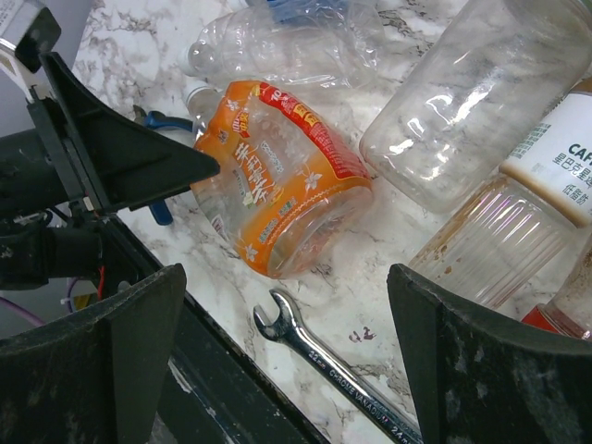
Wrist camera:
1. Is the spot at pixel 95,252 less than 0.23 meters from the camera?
No
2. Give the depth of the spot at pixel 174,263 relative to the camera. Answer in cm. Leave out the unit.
39.9
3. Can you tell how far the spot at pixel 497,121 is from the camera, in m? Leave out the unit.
0.186
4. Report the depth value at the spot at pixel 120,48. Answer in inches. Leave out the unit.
18.9
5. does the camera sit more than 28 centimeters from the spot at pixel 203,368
Yes
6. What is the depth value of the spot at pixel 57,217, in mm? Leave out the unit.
516
